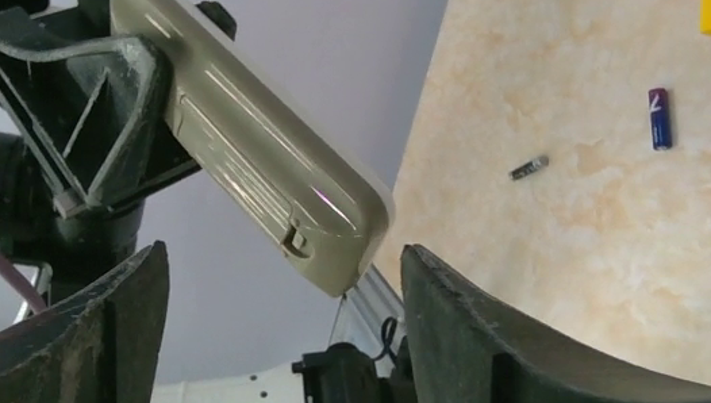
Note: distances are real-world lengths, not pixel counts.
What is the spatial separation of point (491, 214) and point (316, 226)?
1.441ft

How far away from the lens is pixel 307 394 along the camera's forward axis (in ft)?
1.765

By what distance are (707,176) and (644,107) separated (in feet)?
0.243

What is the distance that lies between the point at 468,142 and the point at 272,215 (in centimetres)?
49.0

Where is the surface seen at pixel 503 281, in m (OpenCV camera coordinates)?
(0.134, 0.073, 0.555)

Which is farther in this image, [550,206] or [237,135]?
[550,206]

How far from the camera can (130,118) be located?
0.202 m

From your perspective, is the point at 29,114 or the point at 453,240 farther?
the point at 453,240

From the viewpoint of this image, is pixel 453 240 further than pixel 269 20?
No

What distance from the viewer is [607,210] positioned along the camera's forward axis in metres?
0.454

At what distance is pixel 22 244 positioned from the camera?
32.8 centimetres

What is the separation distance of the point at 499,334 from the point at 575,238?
418 mm

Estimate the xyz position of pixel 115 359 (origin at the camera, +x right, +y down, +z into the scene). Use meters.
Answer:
(-0.042, 0.028, 0.100)

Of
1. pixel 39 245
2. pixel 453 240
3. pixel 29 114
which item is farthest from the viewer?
pixel 453 240

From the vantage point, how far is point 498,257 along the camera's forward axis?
22.41 inches

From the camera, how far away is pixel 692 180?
15.48 inches

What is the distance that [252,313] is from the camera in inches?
33.76

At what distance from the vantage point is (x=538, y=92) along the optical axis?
1.799ft

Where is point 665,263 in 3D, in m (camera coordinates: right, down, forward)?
(0.202, 0.040, 0.404)

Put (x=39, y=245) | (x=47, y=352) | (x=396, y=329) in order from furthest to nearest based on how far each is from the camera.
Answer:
1. (x=396, y=329)
2. (x=39, y=245)
3. (x=47, y=352)

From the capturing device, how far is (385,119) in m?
0.823

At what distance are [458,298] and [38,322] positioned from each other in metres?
0.071

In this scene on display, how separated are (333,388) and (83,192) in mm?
370
